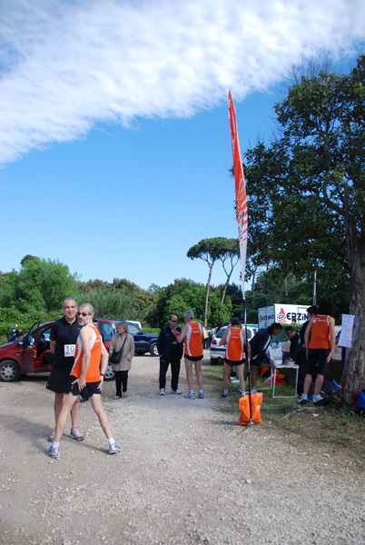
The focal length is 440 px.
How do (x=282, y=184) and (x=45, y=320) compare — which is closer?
(x=282, y=184)

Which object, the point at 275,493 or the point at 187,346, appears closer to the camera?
the point at 275,493

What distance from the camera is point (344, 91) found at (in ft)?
24.2

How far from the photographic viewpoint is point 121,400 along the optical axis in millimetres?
8781

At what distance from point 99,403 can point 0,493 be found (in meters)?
1.40

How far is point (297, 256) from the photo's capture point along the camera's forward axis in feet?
25.2

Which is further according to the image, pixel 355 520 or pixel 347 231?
pixel 347 231

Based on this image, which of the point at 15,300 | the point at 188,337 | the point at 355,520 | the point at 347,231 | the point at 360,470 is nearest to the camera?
the point at 355,520

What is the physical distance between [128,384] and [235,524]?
25.8 ft

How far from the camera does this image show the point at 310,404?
7164 millimetres

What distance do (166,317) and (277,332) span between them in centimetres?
4763

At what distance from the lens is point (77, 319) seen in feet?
18.9

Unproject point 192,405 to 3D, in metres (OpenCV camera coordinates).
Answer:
(0.18, 2.51, 8.23)

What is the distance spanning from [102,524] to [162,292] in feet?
197

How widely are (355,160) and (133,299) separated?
39048 millimetres

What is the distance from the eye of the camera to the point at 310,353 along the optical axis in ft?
23.6

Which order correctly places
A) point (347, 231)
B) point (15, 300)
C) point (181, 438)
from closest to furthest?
point (181, 438) → point (347, 231) → point (15, 300)

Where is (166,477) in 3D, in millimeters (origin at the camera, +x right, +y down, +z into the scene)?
(-164, 2112, 4496)

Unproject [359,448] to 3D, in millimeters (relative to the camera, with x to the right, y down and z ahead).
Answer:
(2171, 2160, 5359)

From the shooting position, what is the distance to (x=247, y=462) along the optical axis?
4977mm

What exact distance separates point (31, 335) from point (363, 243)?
7.83 meters

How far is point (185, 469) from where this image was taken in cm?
475

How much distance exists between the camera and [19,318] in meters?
24.9
